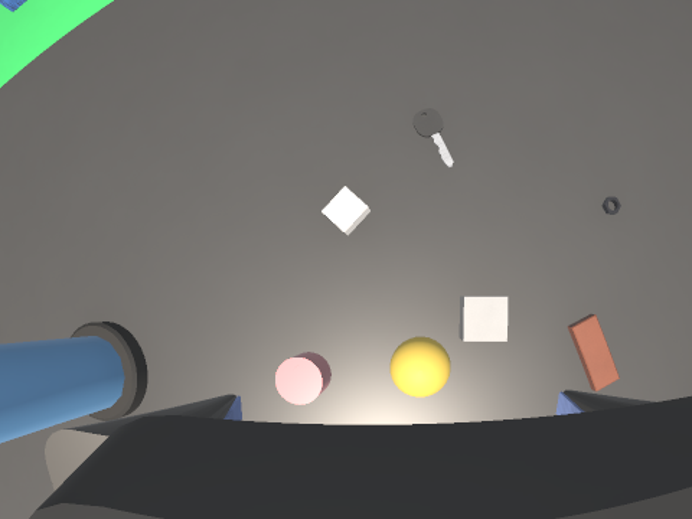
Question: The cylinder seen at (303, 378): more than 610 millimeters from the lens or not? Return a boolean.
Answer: False

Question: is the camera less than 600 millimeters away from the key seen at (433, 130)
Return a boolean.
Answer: True

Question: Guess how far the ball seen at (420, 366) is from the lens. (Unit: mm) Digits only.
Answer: 287

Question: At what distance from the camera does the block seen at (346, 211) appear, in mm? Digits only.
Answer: 327

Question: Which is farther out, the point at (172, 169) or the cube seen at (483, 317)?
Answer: point at (172, 169)

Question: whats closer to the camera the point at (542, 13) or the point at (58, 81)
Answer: point at (542, 13)

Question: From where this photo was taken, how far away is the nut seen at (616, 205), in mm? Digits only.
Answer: 310

